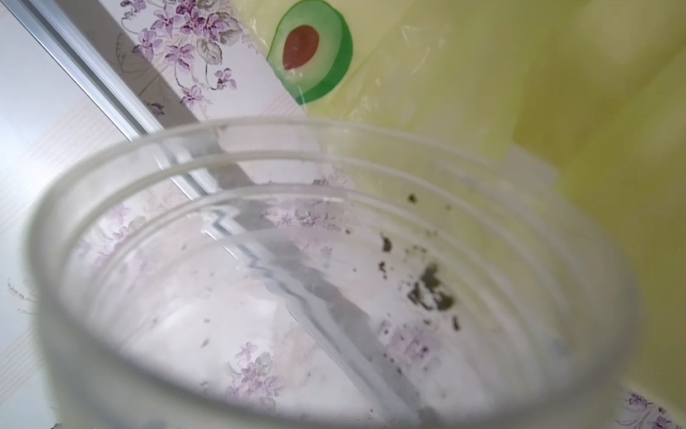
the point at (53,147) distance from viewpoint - 0.323 meters
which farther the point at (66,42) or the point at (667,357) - The point at (66,42)
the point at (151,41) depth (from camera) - 0.340 meters
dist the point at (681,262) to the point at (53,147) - 0.426 meters
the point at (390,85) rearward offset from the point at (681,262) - 0.055 meters
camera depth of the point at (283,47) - 0.174 meters
